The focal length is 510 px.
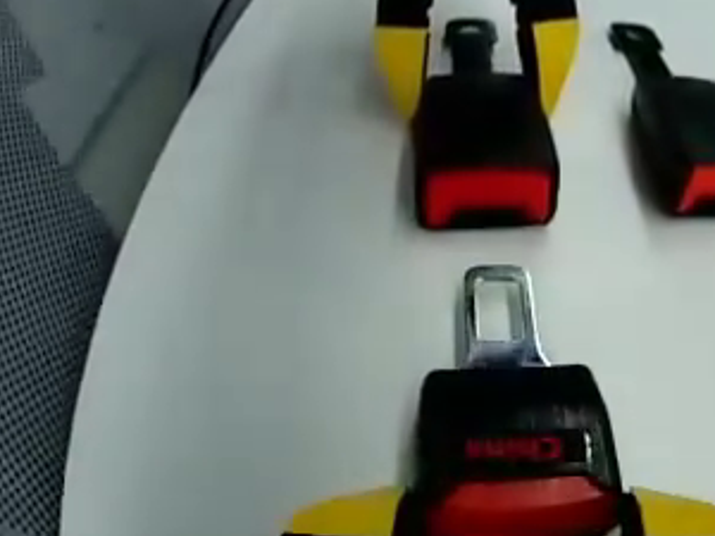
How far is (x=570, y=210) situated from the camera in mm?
182

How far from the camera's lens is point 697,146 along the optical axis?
0.149m

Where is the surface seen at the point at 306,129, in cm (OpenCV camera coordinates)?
(-2.7, -6.6, 23.9)

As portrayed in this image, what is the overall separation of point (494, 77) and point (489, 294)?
0.319ft

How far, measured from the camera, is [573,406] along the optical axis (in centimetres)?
10.9

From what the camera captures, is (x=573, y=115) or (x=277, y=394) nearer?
(x=277, y=394)

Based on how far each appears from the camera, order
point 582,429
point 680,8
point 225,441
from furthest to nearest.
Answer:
1. point 680,8
2. point 225,441
3. point 582,429

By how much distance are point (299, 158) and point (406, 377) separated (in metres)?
0.117

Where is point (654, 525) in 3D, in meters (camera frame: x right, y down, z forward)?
(0.053, 0.051, 0.075)

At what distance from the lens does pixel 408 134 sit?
223 mm

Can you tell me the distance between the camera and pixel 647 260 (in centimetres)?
16.2

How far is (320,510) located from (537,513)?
1.84 inches

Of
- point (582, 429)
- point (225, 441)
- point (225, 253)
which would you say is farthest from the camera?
point (225, 253)

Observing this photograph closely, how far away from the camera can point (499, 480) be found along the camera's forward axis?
0.330ft

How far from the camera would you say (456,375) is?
0.125 meters

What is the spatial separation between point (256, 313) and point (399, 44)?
118mm

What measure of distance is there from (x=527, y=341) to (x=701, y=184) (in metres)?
0.089

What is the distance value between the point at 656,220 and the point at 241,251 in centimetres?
16.5

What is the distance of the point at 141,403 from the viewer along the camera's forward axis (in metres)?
0.171

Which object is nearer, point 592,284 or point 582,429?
point 582,429

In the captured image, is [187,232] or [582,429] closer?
[582,429]

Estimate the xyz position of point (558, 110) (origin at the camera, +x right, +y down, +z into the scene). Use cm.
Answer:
(9.2, -7.5, 21.7)

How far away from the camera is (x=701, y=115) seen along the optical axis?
159mm
